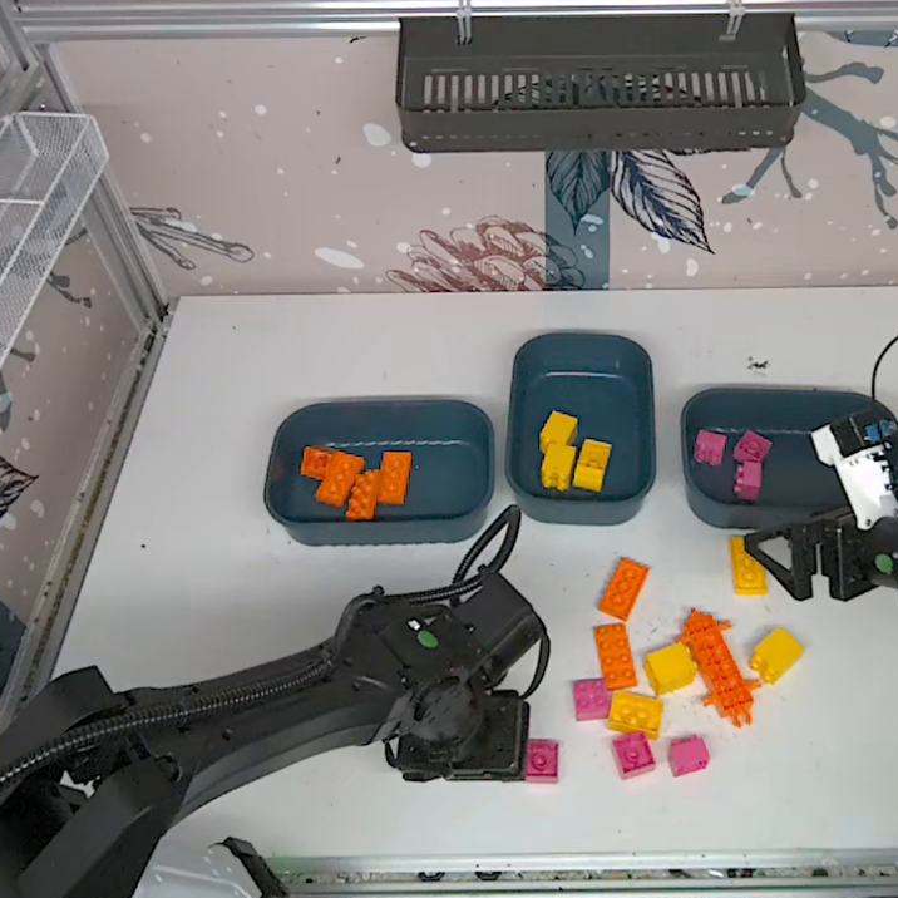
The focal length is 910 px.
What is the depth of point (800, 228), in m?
1.22
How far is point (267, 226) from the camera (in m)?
1.20
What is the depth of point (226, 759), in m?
0.48
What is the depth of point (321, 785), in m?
0.84
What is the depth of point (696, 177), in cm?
116.8
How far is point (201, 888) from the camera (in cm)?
56.7
